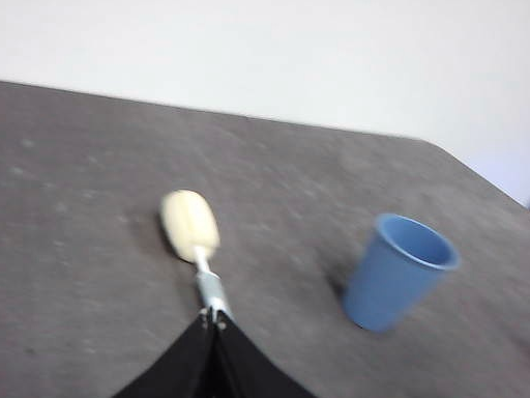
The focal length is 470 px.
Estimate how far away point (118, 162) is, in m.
0.63
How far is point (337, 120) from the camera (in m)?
1.01
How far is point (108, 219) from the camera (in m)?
0.52
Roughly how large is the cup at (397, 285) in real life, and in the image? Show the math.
Real size ≈ 12.1 cm
Edge pixels: (378, 330), (424, 225)
Size in the image = √((424 − 378)² + (330 − 225)²) = 115 px
